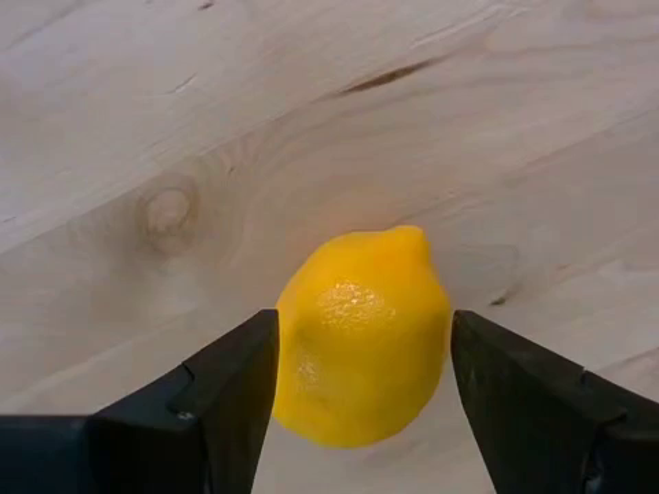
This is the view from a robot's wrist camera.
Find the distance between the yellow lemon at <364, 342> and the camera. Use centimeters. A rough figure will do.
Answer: 11 cm or so.
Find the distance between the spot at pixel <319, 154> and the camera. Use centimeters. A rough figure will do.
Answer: 14 cm or so.
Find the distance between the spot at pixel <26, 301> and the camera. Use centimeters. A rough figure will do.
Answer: 14 cm or so.
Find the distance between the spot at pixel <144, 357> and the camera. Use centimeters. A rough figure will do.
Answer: 16 cm or so.
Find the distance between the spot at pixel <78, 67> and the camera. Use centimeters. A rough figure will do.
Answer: 12 cm or so.
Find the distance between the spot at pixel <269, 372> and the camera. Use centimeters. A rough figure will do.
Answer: 9 cm or so.
